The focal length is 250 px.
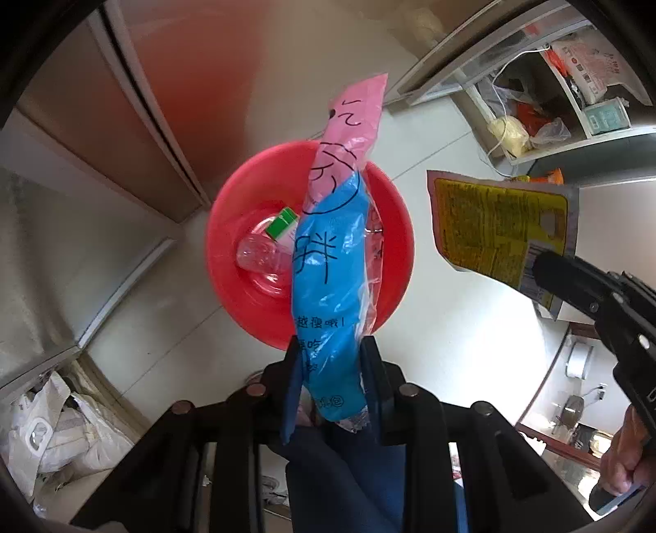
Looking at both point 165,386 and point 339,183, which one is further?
point 165,386

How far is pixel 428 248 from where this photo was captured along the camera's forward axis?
585 mm

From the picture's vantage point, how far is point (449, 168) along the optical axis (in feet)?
1.997

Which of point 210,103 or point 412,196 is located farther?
point 412,196

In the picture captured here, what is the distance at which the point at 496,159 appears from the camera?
25.60 inches

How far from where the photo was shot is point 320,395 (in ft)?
0.341

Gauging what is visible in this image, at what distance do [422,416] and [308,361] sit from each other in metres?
0.053

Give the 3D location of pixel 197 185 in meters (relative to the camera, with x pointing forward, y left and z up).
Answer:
(0.319, 0.201, 0.135)

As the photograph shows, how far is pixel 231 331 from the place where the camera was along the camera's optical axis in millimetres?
442

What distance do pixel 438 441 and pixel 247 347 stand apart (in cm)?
45.8

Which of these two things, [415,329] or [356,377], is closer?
[356,377]

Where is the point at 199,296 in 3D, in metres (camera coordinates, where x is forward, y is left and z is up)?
(0.417, 0.245, -0.037)

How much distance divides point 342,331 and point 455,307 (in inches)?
24.73

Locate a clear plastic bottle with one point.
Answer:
(258,254)

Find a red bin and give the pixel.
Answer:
(231,264)

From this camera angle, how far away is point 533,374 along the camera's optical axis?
74.3 centimetres

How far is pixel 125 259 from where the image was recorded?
297 millimetres

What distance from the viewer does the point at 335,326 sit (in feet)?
0.315

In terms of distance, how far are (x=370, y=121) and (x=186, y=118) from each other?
7.41 inches
